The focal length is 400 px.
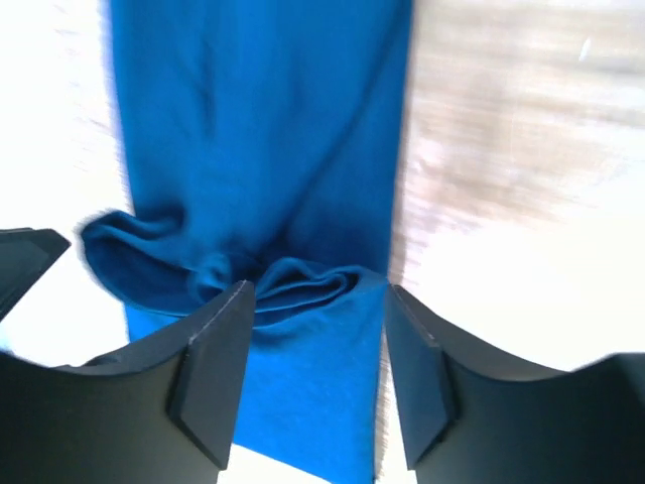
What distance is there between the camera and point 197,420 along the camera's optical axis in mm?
82

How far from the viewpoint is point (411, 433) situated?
9.8cm

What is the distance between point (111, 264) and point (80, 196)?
5.20 inches

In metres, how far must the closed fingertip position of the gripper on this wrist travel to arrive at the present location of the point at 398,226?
0.071

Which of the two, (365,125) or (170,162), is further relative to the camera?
(170,162)

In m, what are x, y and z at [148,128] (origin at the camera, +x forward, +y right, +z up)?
(0.234, -0.105, 0.067)

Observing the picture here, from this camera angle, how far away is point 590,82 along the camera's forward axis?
0.145 metres

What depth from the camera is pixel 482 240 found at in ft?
0.602

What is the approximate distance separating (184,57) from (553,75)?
0.588ft

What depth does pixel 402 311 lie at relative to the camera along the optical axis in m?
0.109

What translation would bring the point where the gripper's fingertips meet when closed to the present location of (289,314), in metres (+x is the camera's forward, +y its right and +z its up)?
(0.054, -0.015, -0.019)

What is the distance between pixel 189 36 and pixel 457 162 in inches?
6.04

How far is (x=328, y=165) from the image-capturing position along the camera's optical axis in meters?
0.201

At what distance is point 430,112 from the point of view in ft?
0.578

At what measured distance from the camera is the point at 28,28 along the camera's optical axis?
0.981 ft

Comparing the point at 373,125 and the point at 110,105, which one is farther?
the point at 110,105

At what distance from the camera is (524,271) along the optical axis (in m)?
0.179

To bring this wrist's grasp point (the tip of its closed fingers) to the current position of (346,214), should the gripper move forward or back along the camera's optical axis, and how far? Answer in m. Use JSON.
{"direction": "forward", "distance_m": 0.057}

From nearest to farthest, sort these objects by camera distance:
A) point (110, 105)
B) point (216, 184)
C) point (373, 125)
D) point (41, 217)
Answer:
point (373, 125)
point (216, 184)
point (110, 105)
point (41, 217)

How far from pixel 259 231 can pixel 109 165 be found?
0.171 m

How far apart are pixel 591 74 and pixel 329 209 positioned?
0.124 m

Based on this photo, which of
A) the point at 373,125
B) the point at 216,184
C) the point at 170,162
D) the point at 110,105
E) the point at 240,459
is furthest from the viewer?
the point at 240,459

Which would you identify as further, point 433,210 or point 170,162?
point 170,162

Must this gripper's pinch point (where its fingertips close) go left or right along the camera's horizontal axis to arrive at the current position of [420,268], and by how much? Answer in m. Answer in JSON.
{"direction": "right", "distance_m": 0.053}

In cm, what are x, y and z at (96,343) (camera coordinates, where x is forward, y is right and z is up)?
(41.5, -24.1, -10.8)

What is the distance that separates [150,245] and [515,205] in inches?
8.13

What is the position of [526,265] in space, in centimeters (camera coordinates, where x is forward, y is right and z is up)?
(17.7, 9.1, -1.1)
